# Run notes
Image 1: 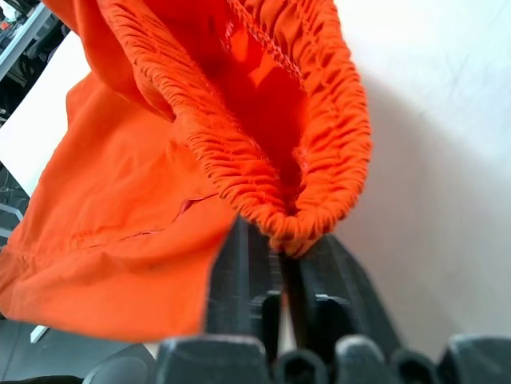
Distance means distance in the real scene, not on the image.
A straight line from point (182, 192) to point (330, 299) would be 0.153 meters long.
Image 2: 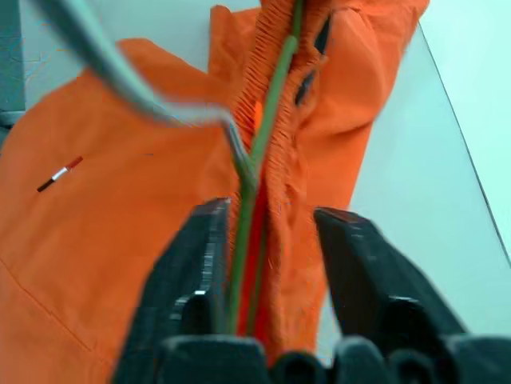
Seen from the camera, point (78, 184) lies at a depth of 0.227 meters.
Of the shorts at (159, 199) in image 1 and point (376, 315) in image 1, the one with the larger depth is the shorts at (159, 199) in image 1.
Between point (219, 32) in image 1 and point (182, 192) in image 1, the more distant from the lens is point (182, 192) in image 1.
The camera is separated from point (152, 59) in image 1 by 0.095 meters.
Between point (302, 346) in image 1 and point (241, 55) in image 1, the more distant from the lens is point (241, 55) in image 1.
